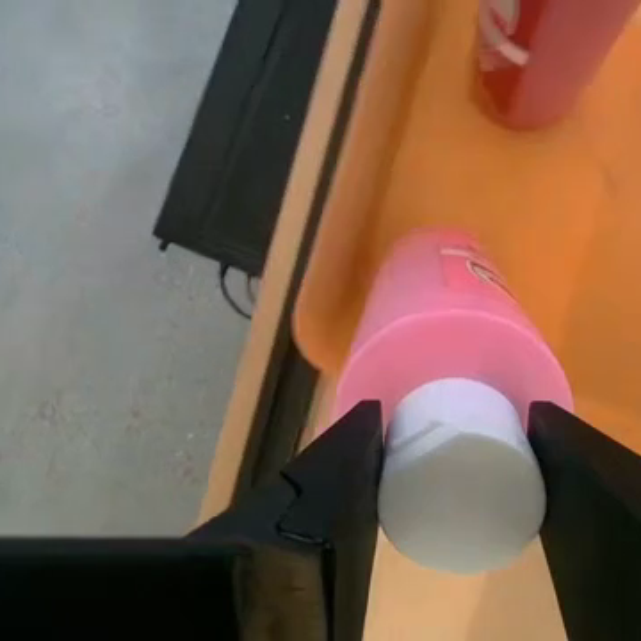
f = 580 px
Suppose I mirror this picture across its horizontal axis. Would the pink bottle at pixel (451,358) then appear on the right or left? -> Right
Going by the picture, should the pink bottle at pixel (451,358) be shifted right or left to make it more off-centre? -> Right
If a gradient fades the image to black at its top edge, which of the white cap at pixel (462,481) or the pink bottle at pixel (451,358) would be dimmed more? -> The pink bottle
